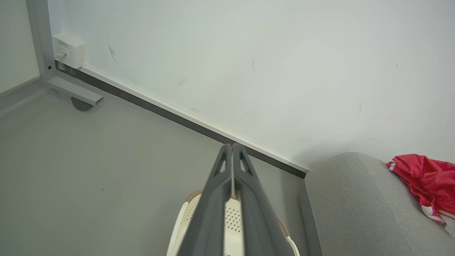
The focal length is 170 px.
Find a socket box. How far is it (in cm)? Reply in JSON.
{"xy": [67, 49], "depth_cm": 58.2}
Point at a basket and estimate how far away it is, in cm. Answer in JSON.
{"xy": [176, 228], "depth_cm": 33.2}
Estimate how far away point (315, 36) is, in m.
0.521
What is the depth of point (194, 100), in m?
0.708
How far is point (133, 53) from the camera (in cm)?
61.6
